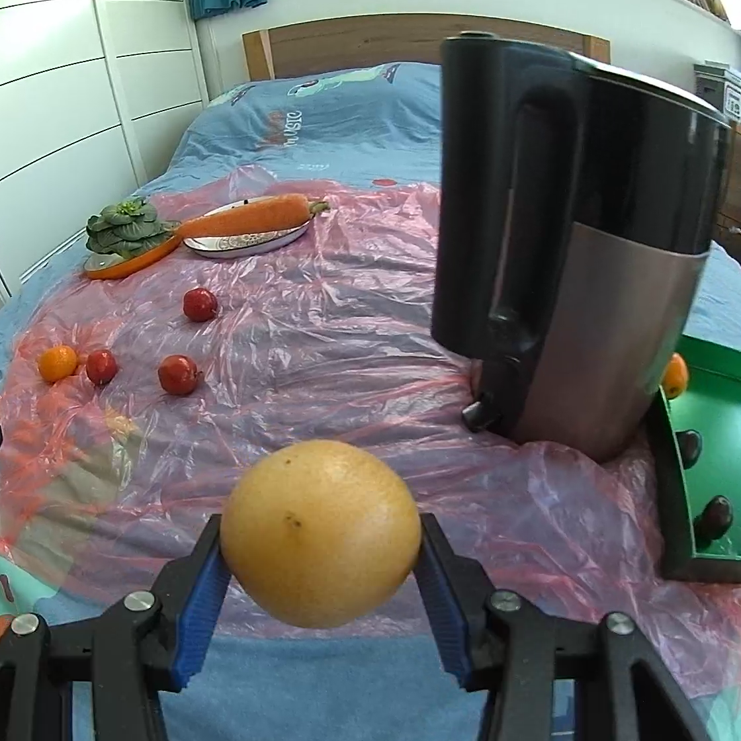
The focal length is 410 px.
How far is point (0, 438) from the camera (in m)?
0.148
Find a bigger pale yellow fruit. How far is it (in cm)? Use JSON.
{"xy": [320, 528], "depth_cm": 8.5}
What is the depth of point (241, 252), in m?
0.468
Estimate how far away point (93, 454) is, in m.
0.289
